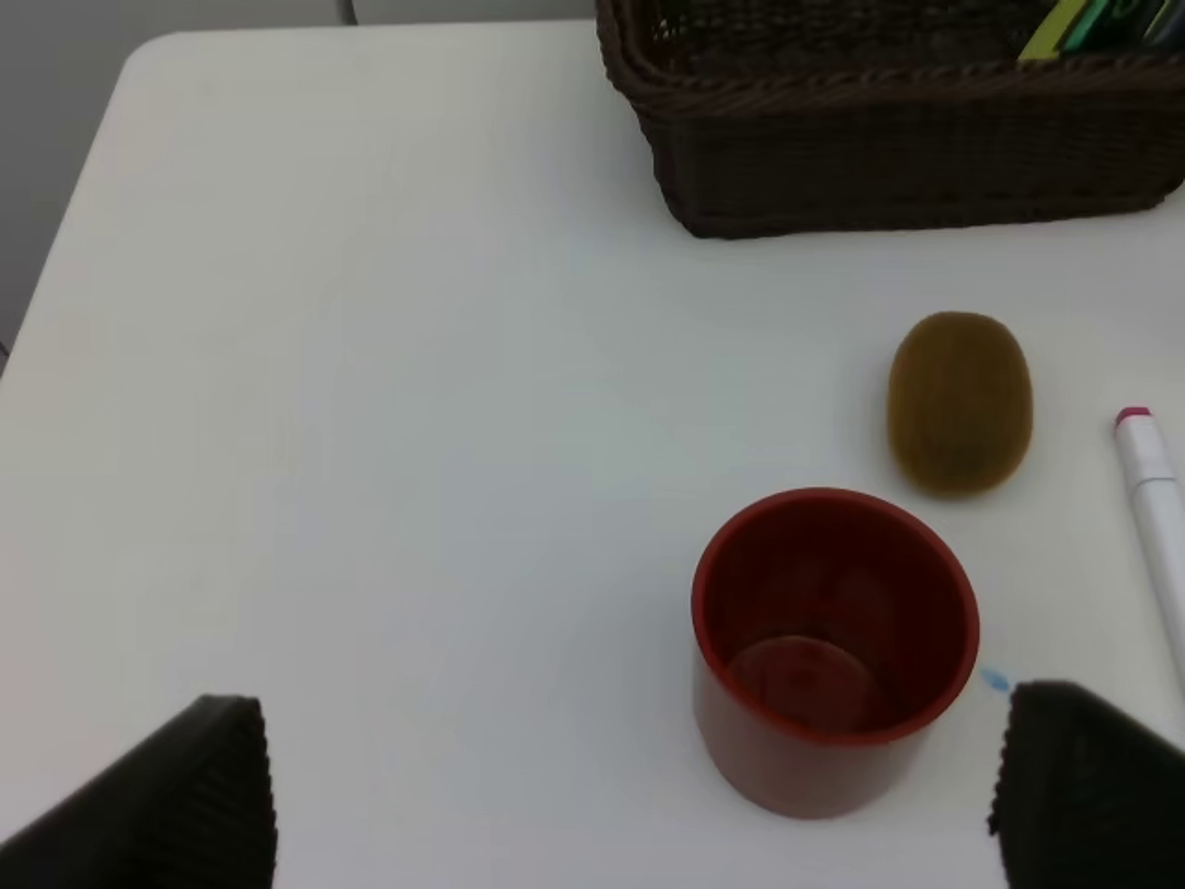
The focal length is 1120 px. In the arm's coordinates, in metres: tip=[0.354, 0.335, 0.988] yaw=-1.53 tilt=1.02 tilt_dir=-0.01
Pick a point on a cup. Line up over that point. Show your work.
Cup: pixel (835, 647)
Spot straight below the gripper: below the picture
Gap right in the picture ≈ 0.101 m
Gap up in the picture ≈ 0.129 m
Picture right, in the arm's axes = (cos(yaw), sin(yaw)) = (cos(-1.53), sin(-1.53)) = (0.041, -0.999)
Picture up, in the arm's axes = (-sin(yaw), cos(yaw)) = (0.999, 0.041)
Move = gap right · picture right + gap up · picture up = 0.101 · (0.041, -0.999) + 0.129 · (0.999, 0.041) = (0.133, -0.096) m
New position = tip + move = (0.354, 0.335) + (0.133, -0.096) = (0.487, 0.239) m
Length of the move = √(0.133² + (-0.096)²) = 0.164 m
Lined up already (within 0.02 m)? 0.164 ≥ 0.02, so no
